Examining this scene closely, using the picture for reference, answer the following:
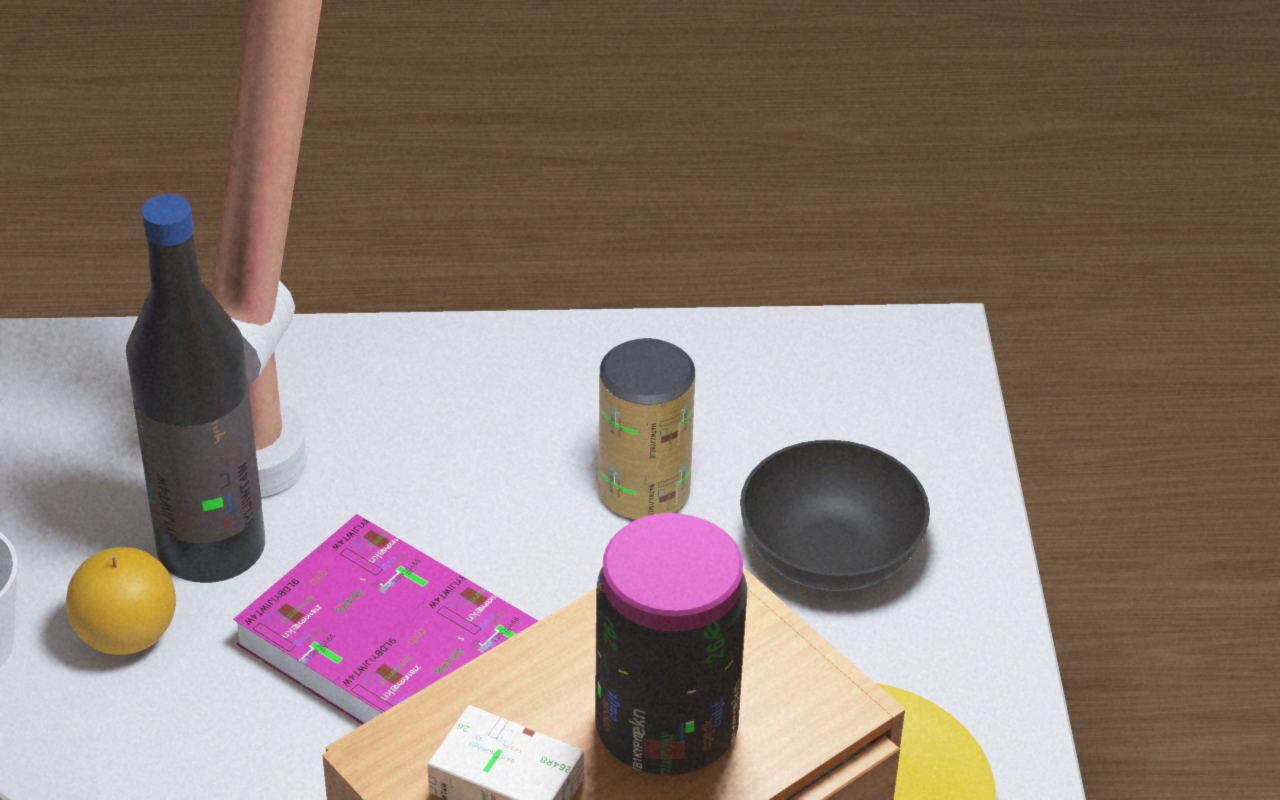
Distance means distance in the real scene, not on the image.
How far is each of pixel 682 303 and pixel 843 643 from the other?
1.572m

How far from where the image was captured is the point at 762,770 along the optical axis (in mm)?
1387

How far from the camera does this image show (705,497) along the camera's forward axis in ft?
6.282

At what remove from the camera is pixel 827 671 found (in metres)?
1.437

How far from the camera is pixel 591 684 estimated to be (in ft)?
4.683

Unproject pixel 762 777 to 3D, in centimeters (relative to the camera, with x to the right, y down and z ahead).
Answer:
(6.3, 19.5, 138.4)

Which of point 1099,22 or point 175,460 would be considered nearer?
point 175,460

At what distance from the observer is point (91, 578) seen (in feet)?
5.779

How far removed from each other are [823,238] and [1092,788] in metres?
0.922

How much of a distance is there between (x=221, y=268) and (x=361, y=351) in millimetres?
254

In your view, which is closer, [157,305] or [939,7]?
[157,305]

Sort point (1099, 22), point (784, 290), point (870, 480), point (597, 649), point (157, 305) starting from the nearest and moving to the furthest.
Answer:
point (597, 649)
point (157, 305)
point (870, 480)
point (784, 290)
point (1099, 22)

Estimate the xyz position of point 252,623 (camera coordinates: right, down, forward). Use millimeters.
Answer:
(-258, 149, 1785)

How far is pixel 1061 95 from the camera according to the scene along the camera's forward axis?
3688mm

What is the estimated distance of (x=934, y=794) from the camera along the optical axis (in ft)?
5.638

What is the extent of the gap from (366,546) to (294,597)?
6.6 cm

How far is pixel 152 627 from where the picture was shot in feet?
5.798
